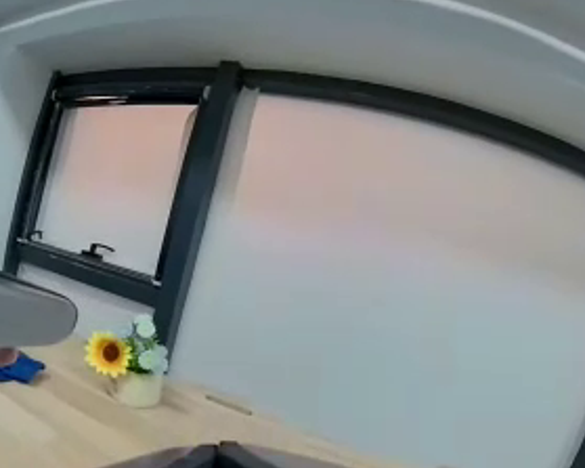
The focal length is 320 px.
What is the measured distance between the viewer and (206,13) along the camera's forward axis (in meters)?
0.864

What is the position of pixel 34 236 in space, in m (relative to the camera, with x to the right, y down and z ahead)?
(-1.193, -0.033, 1.178)

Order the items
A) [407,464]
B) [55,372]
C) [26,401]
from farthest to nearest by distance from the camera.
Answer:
[407,464] → [55,372] → [26,401]

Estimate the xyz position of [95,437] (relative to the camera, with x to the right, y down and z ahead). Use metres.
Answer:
(-0.312, 0.328, 0.378)

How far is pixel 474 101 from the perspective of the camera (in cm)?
100.4

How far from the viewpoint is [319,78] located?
1.092 m

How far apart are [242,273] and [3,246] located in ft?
3.768

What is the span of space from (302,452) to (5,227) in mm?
1515

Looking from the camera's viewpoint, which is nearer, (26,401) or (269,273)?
(26,401)

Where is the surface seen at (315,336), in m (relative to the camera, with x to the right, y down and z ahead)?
(0.084, 0.339, 1.027)

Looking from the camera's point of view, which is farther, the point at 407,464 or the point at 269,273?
the point at 269,273

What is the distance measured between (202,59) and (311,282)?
89.5 cm

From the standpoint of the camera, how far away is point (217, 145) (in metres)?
1.070

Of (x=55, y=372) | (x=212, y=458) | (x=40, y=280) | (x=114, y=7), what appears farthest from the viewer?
(x=40, y=280)

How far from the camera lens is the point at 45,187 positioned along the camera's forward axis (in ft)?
3.959

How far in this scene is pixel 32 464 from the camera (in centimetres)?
26.0

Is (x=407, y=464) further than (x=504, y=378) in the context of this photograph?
No

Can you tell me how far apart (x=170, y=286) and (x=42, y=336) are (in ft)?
3.174

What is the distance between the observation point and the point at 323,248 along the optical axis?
3.504 ft

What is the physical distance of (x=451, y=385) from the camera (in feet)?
3.163

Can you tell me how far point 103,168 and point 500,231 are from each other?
4.970 ft

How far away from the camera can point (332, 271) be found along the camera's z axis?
1054 mm

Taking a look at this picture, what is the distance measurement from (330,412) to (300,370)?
0.181 metres
